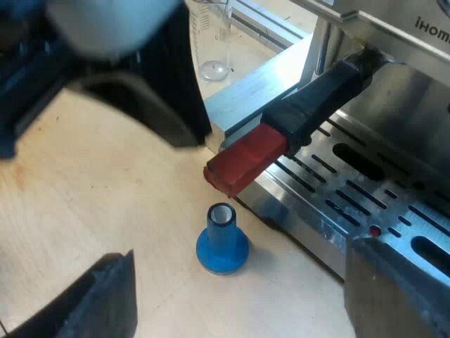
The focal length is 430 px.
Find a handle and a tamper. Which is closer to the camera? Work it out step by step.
Handle: at (317, 98), depth ≈ 26.1 cm
Tamper: at (222, 246), depth ≈ 38.1 cm
Comparison: 26.1 < 38.1
Closer to the camera: handle
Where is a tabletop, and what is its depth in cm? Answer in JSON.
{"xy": [105, 205], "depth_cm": 45.0}
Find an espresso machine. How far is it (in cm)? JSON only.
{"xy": [404, 120], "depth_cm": 40.1}
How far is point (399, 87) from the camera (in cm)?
38.7
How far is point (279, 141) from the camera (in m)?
0.25
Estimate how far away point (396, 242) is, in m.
0.36
